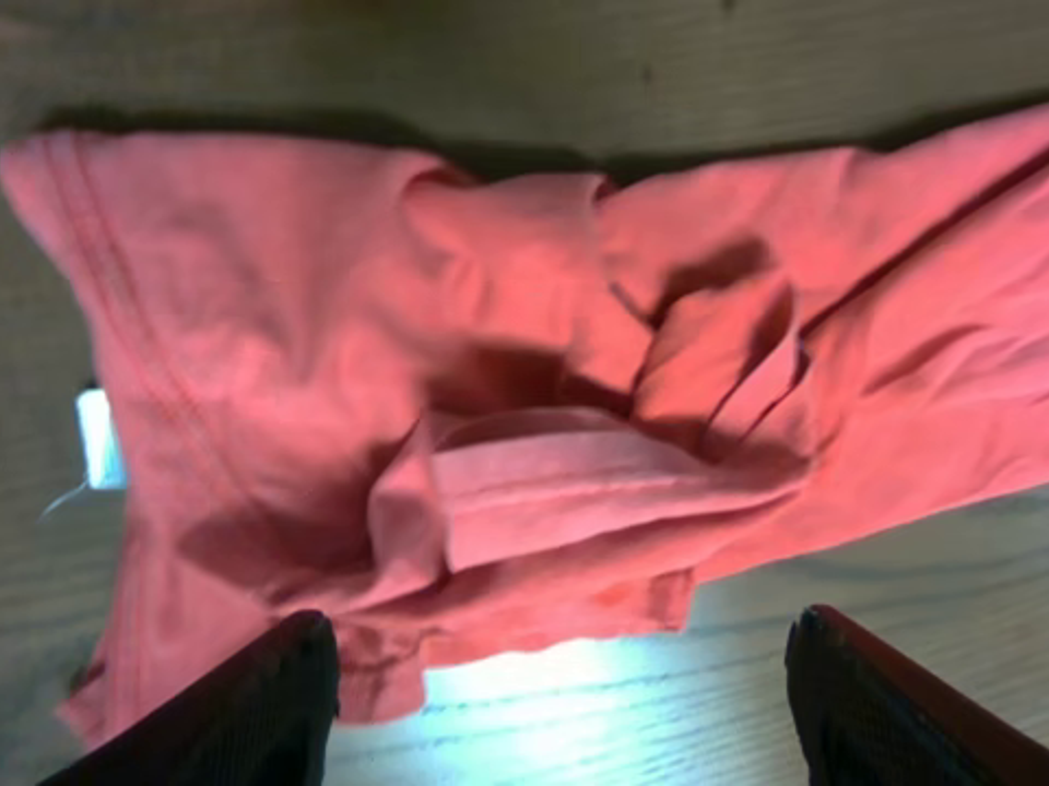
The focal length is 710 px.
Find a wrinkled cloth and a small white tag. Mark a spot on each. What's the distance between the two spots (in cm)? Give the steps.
Wrinkled cloth: pixel (508, 402), depth ≈ 24.2 cm
Small white tag: pixel (105, 470), depth ≈ 22.8 cm
Difference in the image plane ≈ 13.1 cm
Depth difference = 24.2 - 22.8 = 1.4 cm
Straight-line distance = sqrt(difference in the image plane^2 + depth difference^2) = sqrt(13.1^2 + 1.4^2) = 13.2 cm
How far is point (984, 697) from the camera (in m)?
0.329
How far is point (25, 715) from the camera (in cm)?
23.8
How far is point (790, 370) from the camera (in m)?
0.251
